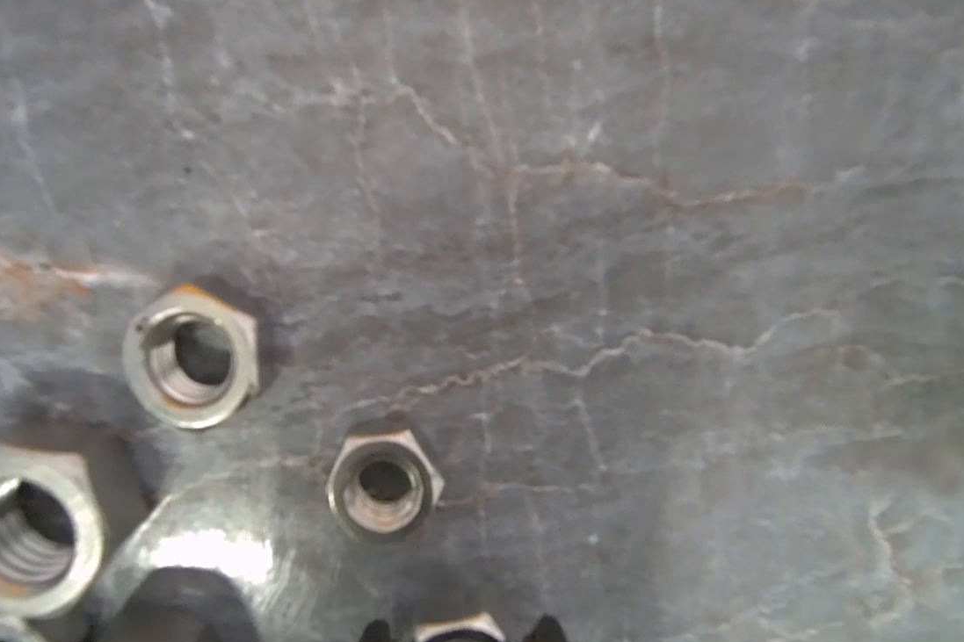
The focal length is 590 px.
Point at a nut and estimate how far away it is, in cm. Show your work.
Pixel: (193, 339)
Edges: (127, 328), (255, 392)
Apparent size = sqrt((255 - 127)^2 + (392 - 328)^2) = 143 px
True size: about 2.0 cm
Distance = focal length * true size / apparent size = 590 * 2.0 / 143 = 8.3 cm
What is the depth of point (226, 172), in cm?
8.7
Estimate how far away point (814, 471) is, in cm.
9.9
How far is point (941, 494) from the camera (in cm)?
10.1
